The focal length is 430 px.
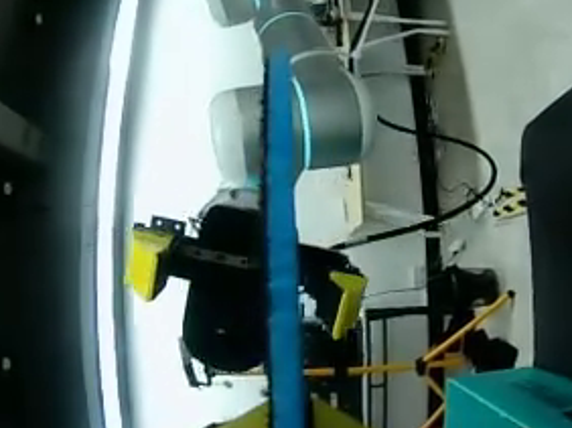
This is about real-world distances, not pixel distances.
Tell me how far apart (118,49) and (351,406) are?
10.389 feet

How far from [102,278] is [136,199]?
0.709m

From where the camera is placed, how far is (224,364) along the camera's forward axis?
0.281 metres

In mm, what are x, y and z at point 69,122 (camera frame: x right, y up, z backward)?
(-1784, 786, -3178)

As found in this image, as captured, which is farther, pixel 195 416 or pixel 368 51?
pixel 368 51

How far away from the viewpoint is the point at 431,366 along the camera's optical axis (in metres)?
2.270

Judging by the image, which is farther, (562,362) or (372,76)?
(372,76)

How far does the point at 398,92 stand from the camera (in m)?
3.312

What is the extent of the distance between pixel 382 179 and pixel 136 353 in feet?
7.698

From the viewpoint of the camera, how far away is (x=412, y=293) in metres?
3.085

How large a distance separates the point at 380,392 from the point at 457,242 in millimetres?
1227

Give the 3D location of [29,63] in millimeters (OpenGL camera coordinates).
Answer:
(-2197, 1338, -3047)

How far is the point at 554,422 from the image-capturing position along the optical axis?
334 millimetres

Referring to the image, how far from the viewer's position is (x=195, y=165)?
324.7 cm

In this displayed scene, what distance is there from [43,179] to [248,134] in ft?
10.863

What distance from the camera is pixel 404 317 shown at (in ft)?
9.824

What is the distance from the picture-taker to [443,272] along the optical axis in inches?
92.10

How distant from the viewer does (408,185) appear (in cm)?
320.6

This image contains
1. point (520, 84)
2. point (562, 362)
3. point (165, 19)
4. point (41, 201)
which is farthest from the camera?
point (165, 19)

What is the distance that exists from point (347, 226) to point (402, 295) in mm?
680

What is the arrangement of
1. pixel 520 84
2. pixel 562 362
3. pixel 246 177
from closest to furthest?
1. pixel 246 177
2. pixel 562 362
3. pixel 520 84

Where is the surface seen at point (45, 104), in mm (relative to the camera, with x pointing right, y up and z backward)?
(-2059, 981, -3188)

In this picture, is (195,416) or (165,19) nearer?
(195,416)
